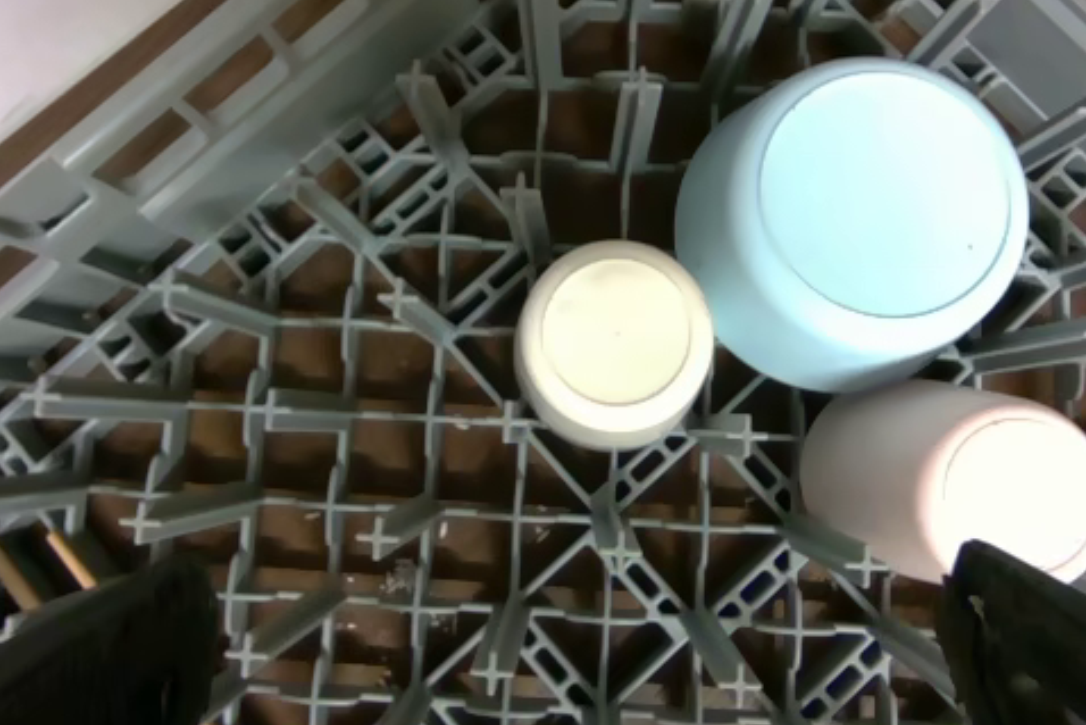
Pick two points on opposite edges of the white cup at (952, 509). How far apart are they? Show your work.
True size ≈ 6.0 cm
Endpoints: (939, 580), (974, 390)
Size in pixels = √((974 − 939)² + (580 − 390)²) = 193 px
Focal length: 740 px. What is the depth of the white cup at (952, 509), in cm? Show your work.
Distance from the camera = focal length × true size ÷ size in pixels = 740 × 6.0 ÷ 193 = 23.0 cm
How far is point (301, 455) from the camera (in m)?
0.317
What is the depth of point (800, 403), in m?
0.307
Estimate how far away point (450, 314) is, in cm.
31.7
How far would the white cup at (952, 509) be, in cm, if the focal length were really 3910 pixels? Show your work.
Distance from the camera = focal length × true size ÷ size in pixels = 3910 × 6.0 ÷ 193 = 121.6 cm
